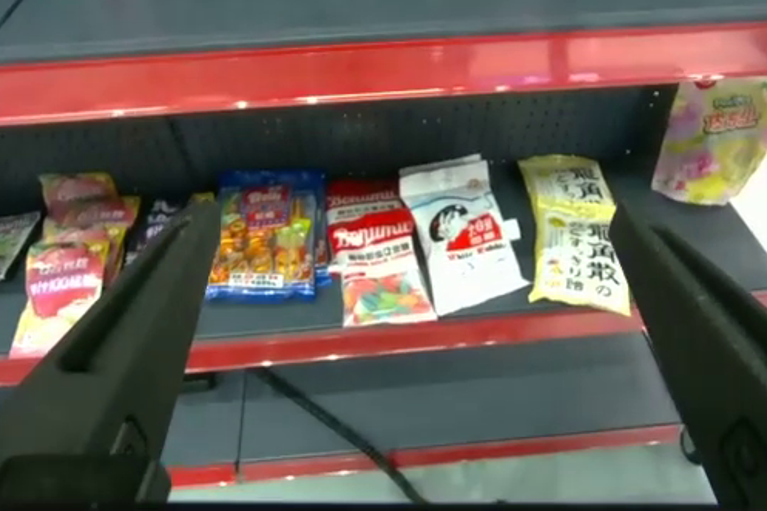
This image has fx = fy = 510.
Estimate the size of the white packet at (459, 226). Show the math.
Actual size ~ 21.2 cm
Endpoints: (441, 169), (483, 301)
Apparent size = sqrt((483 - 441)**2 + (301 - 169)**2) = 139 px
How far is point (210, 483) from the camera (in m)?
0.974
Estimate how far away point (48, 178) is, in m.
0.800
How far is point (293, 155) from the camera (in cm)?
81.1
